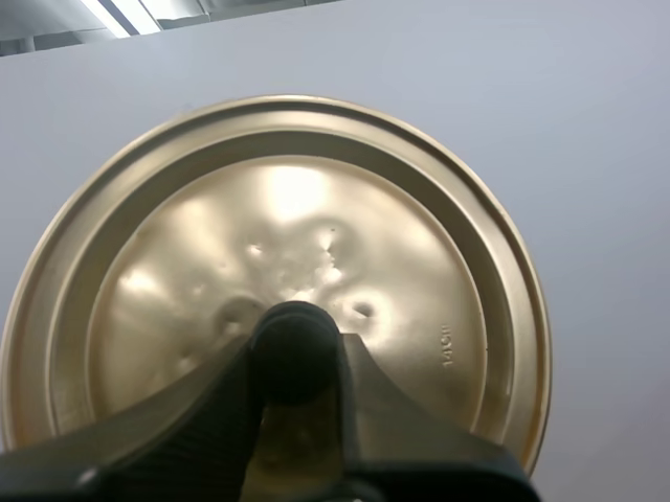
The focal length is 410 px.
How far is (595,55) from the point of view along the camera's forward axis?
1.387ft

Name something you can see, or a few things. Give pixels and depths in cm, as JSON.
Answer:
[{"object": "lid", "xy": [418, 240], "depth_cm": 15.7}]

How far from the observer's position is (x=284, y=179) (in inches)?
6.20

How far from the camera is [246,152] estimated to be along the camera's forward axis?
6.17 inches

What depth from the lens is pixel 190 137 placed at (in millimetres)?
151

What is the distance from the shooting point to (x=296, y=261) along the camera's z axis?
0.490ft

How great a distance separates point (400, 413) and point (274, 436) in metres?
0.07

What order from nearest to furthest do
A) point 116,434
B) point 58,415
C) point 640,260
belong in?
point 116,434
point 58,415
point 640,260

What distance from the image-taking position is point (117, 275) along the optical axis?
148 millimetres

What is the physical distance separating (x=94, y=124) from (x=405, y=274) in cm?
40.9

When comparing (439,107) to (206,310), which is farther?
(439,107)

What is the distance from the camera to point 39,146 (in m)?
0.41

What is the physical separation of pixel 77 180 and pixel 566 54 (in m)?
0.52

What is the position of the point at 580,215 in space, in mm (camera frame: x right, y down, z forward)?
(243, -35, 413)

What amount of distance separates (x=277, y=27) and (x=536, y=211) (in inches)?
13.05

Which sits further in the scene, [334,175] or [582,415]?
[582,415]

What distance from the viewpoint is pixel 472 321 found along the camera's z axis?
152mm

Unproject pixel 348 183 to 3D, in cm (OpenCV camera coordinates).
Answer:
(0.2, -2.6, 15.9)
